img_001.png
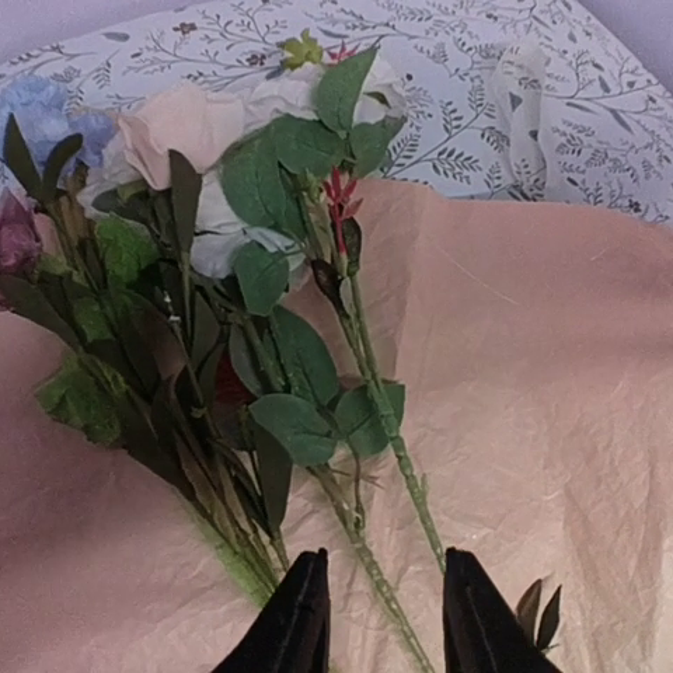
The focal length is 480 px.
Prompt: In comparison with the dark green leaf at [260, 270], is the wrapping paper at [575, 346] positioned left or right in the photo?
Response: Right.

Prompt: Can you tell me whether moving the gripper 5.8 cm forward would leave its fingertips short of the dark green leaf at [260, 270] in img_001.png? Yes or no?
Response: Yes.

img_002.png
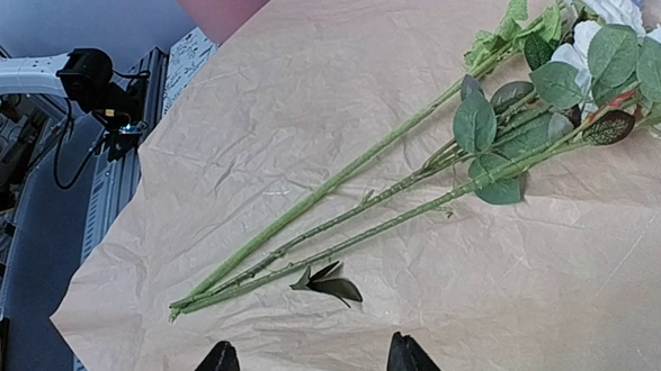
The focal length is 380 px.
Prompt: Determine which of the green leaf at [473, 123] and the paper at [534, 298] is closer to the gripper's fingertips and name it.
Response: The paper.

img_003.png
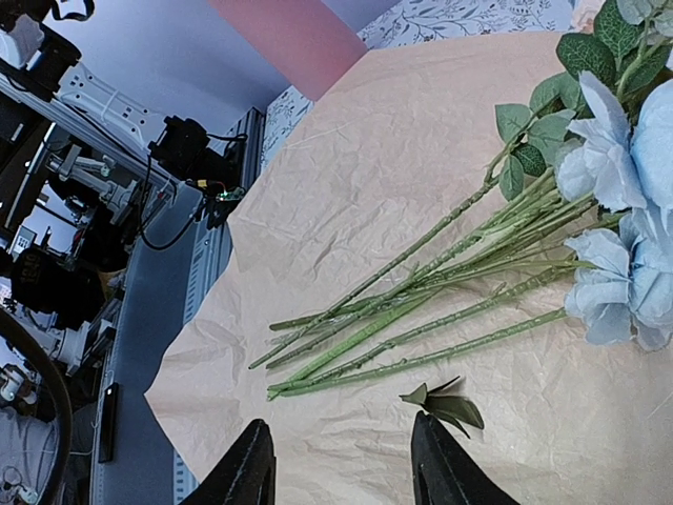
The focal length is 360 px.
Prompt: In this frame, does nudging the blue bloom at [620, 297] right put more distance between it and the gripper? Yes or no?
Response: Yes.

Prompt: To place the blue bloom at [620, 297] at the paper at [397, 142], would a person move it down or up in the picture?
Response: Up.

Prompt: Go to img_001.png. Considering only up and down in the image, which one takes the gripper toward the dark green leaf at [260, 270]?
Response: Up.

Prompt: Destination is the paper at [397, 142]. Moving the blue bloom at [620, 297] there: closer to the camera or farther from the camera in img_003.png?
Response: Farther.

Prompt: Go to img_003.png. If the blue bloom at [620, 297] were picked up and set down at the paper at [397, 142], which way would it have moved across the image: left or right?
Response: Left.

